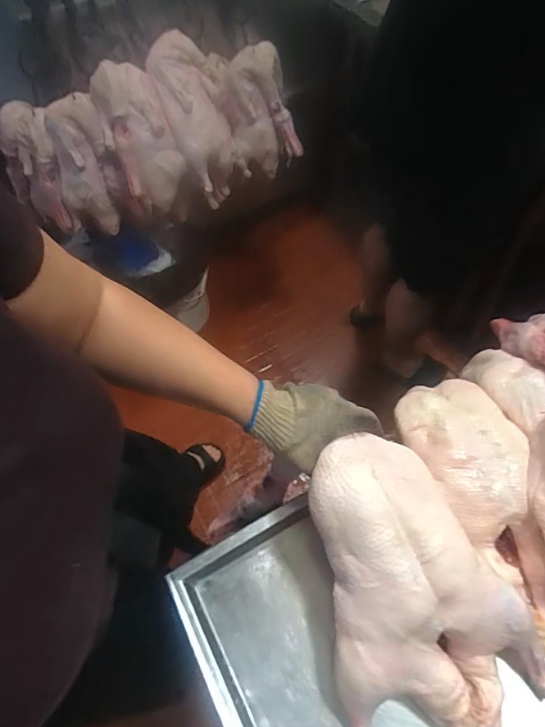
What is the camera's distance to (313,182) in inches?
60.11

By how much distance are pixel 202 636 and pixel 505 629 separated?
1.040 feet

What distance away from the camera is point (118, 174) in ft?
3.640

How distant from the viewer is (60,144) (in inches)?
42.89

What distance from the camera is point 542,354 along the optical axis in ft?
1.854

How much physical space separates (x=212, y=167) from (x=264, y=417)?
2.972 ft

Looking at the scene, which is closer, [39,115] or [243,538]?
[243,538]

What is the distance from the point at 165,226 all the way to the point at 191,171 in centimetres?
20.0

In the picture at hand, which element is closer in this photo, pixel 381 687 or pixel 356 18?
pixel 381 687

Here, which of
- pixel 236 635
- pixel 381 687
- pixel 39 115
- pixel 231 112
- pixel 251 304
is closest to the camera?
pixel 381 687

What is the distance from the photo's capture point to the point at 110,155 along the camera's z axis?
1086 mm

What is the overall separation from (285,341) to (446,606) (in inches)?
56.78

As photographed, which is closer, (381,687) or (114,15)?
(381,687)

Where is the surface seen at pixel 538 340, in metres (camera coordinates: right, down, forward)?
(0.335, -0.029, 0.576)

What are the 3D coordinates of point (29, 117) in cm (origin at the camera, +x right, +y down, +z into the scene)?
(-56.2, -56.9, 107.7)

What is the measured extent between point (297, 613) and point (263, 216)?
1516mm

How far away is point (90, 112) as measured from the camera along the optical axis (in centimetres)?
104.9

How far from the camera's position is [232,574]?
0.555m

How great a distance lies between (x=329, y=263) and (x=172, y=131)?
0.889 m

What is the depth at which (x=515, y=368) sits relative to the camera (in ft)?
1.918

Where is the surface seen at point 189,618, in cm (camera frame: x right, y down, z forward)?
(-9.5, 29.2, 52.5)

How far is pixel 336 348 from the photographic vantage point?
175.1 centimetres

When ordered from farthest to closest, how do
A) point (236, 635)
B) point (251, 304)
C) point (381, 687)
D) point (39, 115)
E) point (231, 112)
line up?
point (251, 304) > point (231, 112) > point (39, 115) > point (236, 635) > point (381, 687)
